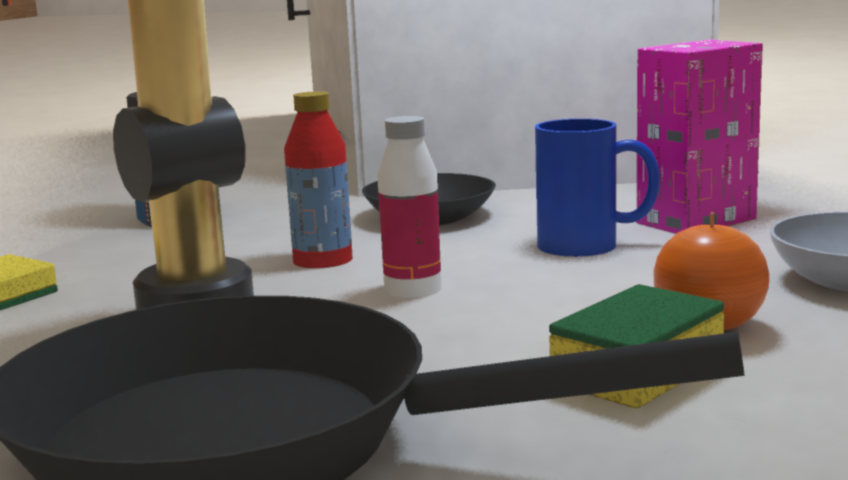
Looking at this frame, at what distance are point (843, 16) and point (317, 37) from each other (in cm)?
198.8

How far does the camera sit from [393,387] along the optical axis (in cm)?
62.7

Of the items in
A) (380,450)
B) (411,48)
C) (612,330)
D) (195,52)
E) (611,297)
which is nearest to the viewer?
(380,450)

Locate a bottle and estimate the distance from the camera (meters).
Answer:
(409,211), 0.829 meters

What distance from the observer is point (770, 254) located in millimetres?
915

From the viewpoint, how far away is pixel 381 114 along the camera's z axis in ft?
3.82

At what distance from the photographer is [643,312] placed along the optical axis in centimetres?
67.6

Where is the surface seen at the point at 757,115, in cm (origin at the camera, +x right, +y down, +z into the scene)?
(30.4, -11.3, 99.7)

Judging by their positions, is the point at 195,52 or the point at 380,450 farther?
the point at 195,52

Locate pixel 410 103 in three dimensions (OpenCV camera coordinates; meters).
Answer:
(-0.014, -0.145, 1.162)

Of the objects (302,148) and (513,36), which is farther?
(513,36)

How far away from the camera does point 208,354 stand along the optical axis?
0.71 meters

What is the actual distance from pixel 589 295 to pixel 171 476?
0.42m

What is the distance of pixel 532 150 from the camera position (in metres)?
1.18

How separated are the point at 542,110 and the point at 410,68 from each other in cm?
14.8

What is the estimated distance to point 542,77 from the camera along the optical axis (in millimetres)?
1160

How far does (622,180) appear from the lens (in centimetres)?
119.2

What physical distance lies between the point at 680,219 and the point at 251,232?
15.99 inches

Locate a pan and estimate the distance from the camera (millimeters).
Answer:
[276,388], 676 millimeters
